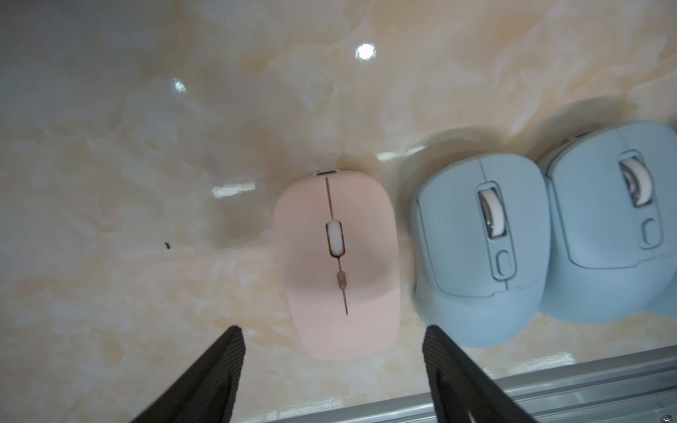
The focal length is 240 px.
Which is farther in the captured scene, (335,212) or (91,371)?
(91,371)

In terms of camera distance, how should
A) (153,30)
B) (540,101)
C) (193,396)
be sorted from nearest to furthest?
1. (193,396)
2. (153,30)
3. (540,101)

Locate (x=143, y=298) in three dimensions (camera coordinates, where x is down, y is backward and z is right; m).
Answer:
(0.048, -0.134, -0.109)

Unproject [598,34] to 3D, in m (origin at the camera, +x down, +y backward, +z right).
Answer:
(-0.068, -0.099, 0.110)

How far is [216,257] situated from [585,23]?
7.65 inches

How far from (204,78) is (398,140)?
86 mm

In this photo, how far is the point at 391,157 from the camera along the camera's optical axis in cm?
11.4

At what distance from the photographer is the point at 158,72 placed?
93 mm

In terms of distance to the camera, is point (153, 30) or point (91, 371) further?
point (91, 371)

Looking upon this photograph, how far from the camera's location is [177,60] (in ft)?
0.30

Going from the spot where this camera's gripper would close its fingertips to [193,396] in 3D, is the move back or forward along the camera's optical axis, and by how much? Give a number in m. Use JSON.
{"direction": "back", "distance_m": 0.032}

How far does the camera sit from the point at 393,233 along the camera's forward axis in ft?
0.36

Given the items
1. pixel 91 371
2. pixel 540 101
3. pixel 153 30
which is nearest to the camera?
pixel 153 30

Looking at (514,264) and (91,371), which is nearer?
(514,264)

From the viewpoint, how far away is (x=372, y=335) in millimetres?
128

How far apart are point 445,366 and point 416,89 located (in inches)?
3.97

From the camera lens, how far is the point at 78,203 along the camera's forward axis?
0.363 ft

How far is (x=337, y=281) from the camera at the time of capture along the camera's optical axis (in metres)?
0.11

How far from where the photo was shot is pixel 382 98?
10.3cm

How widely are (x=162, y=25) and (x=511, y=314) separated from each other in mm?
183

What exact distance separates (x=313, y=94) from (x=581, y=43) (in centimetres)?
11.5

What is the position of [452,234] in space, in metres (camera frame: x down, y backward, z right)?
(0.011, -0.103, 0.050)

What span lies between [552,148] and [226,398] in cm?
17.5

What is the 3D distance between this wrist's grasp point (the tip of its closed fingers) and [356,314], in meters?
0.03

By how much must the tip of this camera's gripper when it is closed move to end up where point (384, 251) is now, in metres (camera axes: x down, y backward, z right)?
(-0.031, -0.014, 0.022)

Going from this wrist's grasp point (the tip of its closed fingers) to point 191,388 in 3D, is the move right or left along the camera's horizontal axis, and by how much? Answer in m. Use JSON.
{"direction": "left", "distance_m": 0.039}

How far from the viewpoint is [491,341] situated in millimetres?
119
